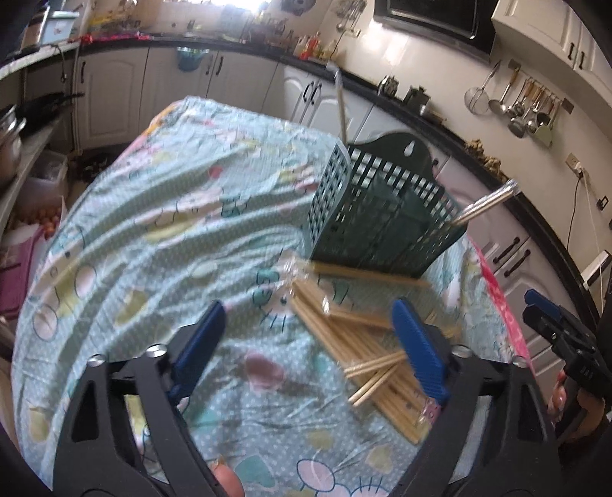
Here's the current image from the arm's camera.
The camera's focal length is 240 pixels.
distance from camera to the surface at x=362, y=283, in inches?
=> 10.6
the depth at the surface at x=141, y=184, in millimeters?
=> 242
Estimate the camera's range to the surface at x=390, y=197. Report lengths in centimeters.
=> 20.8
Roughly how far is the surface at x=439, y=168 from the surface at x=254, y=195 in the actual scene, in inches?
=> 27.8
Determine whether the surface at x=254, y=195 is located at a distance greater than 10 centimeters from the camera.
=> Yep
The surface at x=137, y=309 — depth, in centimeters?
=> 15.1
